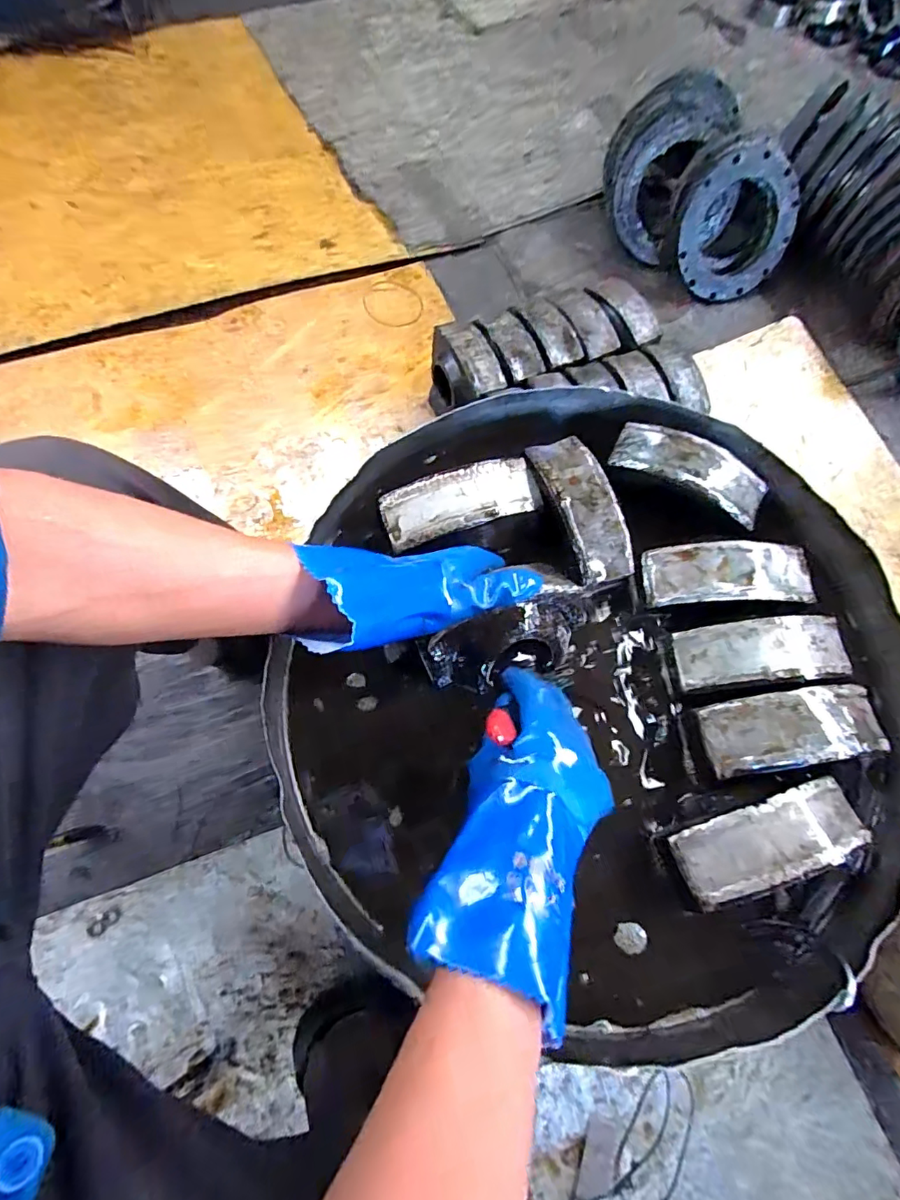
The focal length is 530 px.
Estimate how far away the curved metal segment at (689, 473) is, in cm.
54.1
